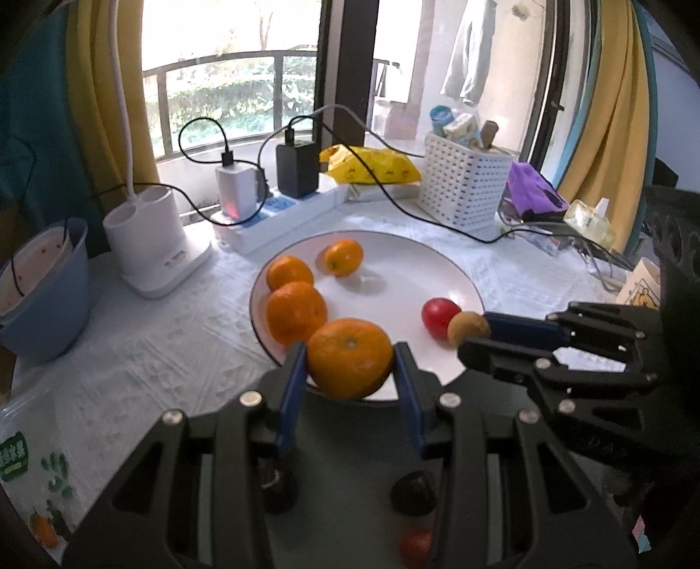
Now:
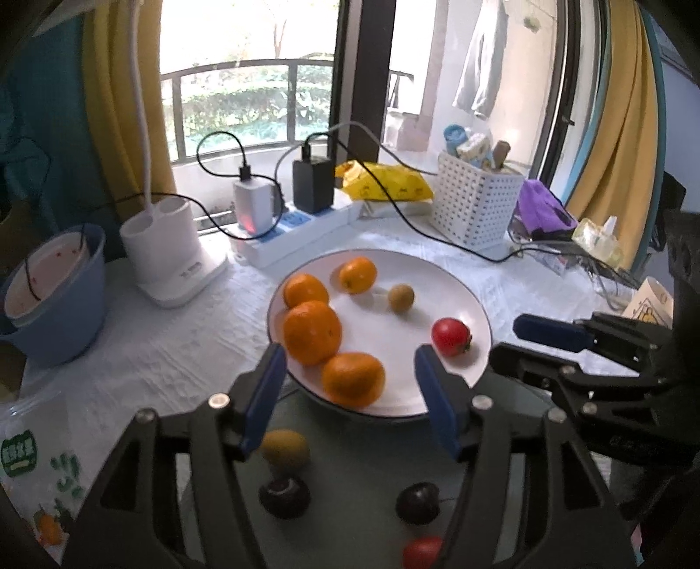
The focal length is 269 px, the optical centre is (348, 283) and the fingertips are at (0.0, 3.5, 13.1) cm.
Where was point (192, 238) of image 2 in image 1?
[176, 227]
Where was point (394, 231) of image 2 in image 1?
[381, 214]
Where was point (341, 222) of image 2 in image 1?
[327, 206]
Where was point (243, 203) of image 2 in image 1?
[226, 189]
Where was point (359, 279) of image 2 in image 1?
[345, 260]
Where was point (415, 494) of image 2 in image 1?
[411, 484]
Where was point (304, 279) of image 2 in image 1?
[288, 261]
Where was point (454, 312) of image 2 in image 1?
[445, 292]
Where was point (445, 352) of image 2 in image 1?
[436, 333]
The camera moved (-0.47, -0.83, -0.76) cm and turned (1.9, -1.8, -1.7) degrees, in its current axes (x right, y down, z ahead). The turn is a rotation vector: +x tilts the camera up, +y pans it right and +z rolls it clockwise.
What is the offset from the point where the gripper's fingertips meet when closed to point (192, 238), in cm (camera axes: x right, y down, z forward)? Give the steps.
Same point in image 1: (176, 227)
Lens distortion: too large to triangulate
Estimated depth ≈ 26.3 cm
Right of the camera ≈ -17.4 cm
Down from the camera ≈ -5.0 cm
From the fingertips = (right, down, depth) - fingertips = (-17.4, -5.0, 26.3) - (0.0, 3.5, 13.1) = (-17.4, -8.5, 13.2) cm
If I closed now, would that point be between the fingertips? no
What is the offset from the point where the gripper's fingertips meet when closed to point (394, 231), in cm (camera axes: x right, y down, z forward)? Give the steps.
Same point in image 1: (381, 214)
Lens distortion: small
With the camera's turn undone = (381, 214) rotated by (-1.9, 1.8, 1.7) degrees = (391, 224)
Shift in y = 224 - 231 = -7 px, too small to triangulate
Estimated depth ≈ 35.8 cm
Right of the camera ≈ 6.3 cm
Down from the camera ≈ -7.1 cm
From the fingertips = (right, down, depth) - fingertips = (6.3, -7.1, 35.8) - (0.0, 3.5, 13.1) = (6.3, -10.6, 22.7) cm
If I closed now, would that point be between the fingertips? no
